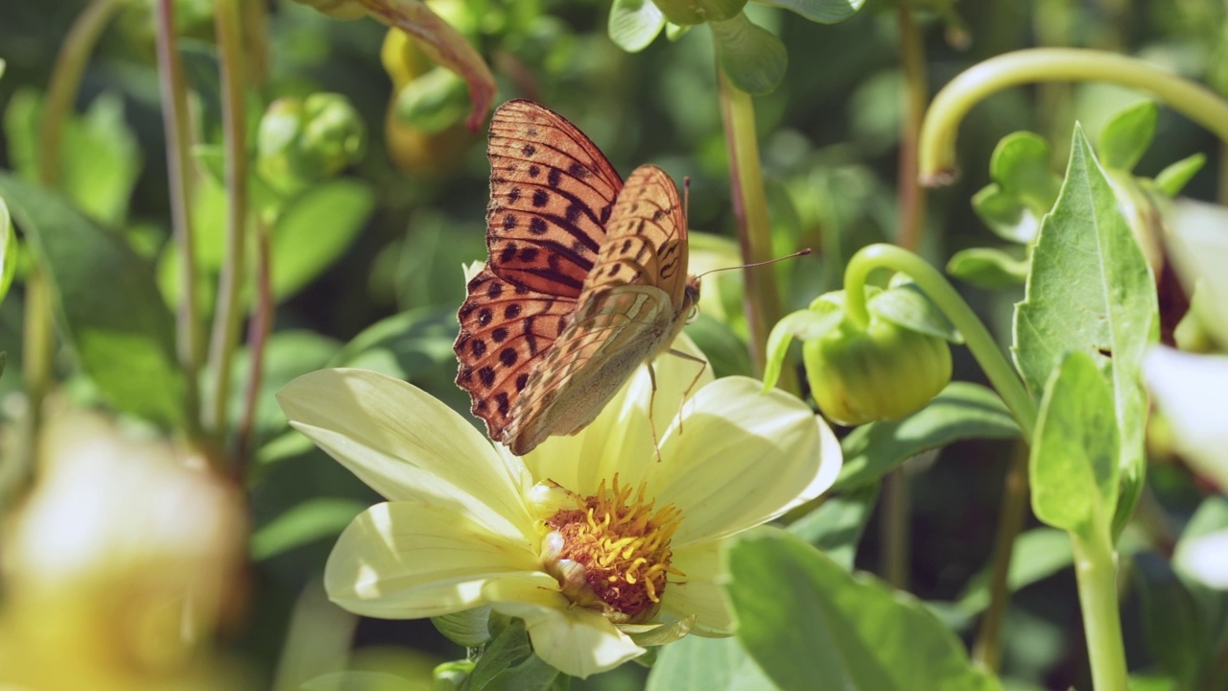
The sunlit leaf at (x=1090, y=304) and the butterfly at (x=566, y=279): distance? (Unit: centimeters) 7.3 centimeters
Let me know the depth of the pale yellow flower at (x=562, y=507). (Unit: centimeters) 29.3 centimeters
